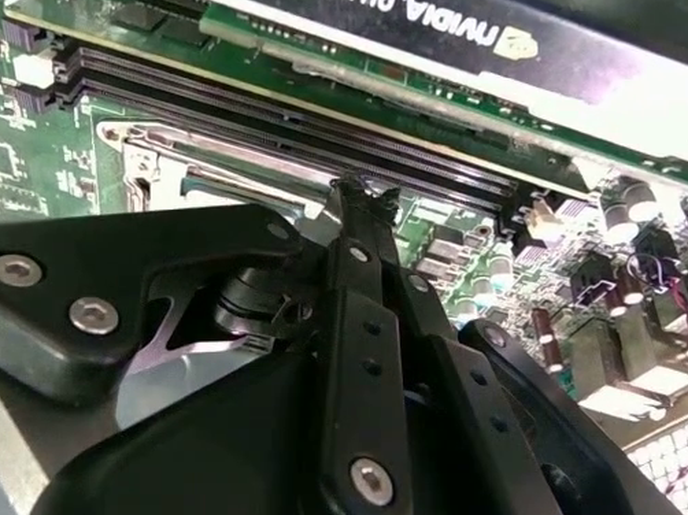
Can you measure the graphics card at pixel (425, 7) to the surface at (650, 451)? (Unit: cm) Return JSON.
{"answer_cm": 19.8}
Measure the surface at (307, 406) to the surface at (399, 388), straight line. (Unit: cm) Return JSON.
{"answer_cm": 1.4}
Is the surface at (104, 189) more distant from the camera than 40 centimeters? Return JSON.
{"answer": false}
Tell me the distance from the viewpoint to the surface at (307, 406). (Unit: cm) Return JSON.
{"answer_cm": 7.8}
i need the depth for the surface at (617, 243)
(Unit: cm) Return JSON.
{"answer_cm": 18.1}
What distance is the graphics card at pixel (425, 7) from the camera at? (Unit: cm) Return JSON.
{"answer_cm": 6.1}
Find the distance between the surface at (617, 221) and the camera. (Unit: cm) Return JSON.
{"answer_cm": 16.5}
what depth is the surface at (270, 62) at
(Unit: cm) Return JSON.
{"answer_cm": 12.4}
